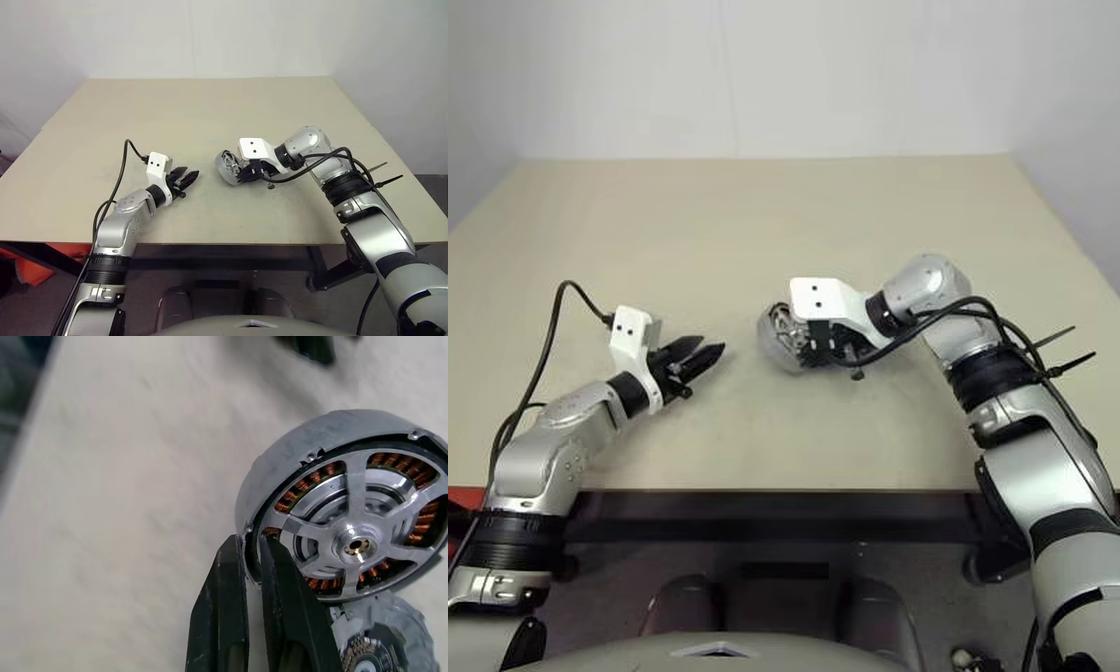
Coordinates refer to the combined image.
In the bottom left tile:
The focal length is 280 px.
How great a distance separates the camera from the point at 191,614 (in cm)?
6.9

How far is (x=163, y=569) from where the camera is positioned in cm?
14.7

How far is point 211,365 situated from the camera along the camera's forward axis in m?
0.186

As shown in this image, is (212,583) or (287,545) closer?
(212,583)

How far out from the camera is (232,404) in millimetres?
182

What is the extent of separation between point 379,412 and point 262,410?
99 mm

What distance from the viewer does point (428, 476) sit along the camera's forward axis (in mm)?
90

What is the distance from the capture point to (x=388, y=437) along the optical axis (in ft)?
0.273

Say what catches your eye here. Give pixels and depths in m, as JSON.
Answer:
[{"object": "spoked rotor", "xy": [353, 539], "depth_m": 0.096}]

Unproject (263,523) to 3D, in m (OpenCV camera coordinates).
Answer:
(0.015, 0.007, 0.096)

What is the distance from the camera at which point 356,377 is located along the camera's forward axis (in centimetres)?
19.3

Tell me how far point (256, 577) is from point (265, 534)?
0.020 meters

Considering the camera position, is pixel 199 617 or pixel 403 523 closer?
pixel 199 617

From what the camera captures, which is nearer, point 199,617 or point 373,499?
point 199,617

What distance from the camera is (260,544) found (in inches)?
3.76

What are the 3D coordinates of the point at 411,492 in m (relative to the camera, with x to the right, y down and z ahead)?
(0.065, -0.003, 0.093)

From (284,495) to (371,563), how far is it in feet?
0.152
